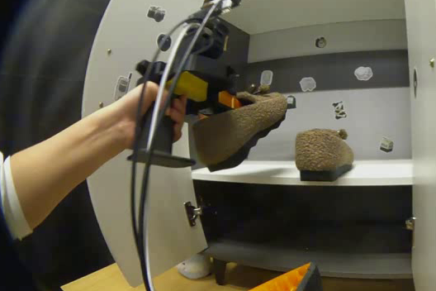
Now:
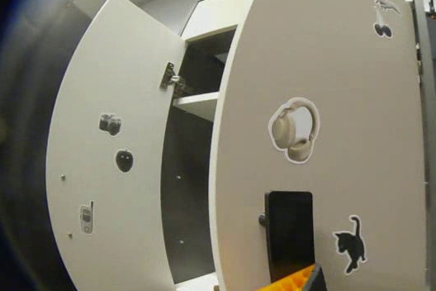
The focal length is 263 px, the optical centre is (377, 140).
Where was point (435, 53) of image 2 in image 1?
out of view
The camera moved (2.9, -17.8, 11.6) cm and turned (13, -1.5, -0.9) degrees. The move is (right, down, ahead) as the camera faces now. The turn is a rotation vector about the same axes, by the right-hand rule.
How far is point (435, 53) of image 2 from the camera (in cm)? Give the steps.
Same point in image 1: out of view, so can't triangulate
Depth by eye ≈ 87.4 cm
